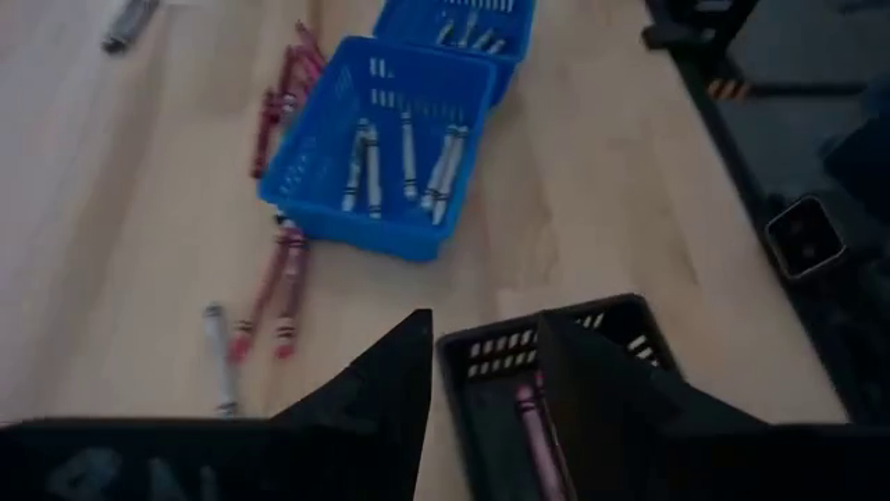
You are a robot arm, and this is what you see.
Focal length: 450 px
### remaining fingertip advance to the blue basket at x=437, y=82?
263 millimetres ahead.

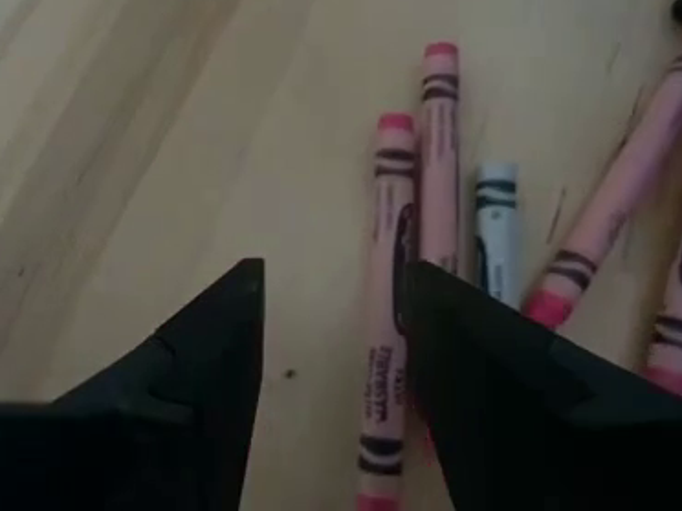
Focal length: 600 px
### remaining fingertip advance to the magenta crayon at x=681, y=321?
9 millimetres ahead.

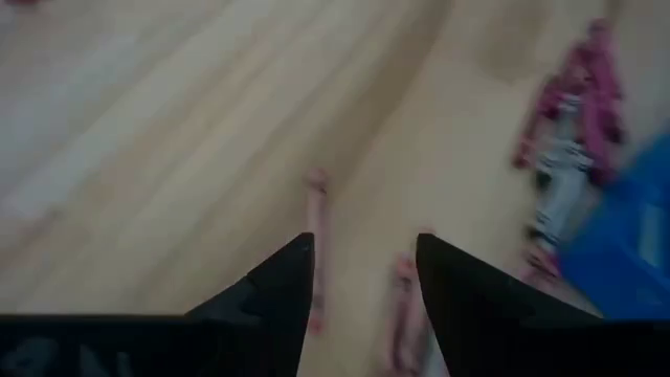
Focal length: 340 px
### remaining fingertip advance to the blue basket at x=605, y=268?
40 millimetres ahead.

